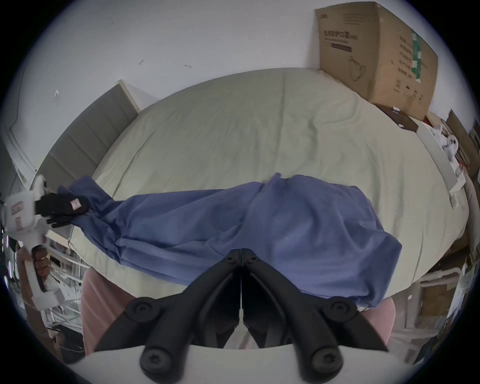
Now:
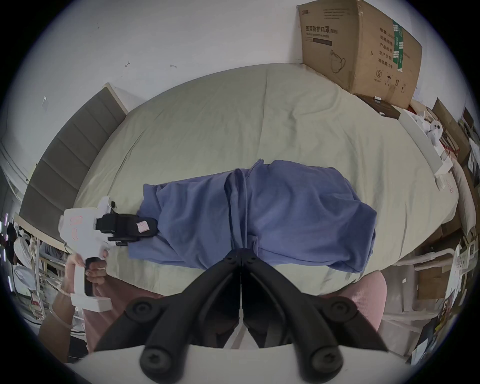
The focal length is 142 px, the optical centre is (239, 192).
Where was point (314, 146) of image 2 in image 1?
[336, 159]
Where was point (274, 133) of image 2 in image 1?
[293, 143]
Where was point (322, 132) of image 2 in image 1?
[344, 145]
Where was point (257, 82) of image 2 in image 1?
[274, 86]
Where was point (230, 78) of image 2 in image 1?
[246, 81]
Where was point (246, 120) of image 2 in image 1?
[263, 126]
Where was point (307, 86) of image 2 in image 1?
[326, 93]
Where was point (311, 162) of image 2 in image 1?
[332, 178]
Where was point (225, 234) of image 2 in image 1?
hidden
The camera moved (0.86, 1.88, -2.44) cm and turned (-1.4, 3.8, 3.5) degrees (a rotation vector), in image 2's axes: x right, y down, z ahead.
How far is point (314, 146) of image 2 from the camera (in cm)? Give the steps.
Same point in image 1: (336, 159)
Lens distortion: too large to triangulate
Depth ≈ 26.7 cm
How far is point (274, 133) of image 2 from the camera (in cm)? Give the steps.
Same point in image 1: (293, 143)
Lens distortion: small
With the camera's turn undone = (293, 143) rotated by (1.4, -3.8, -3.5) degrees = (280, 137)
Parallax in x = 280 − 274 = 6 px, too small to triangulate
Depth ≈ 30.4 cm
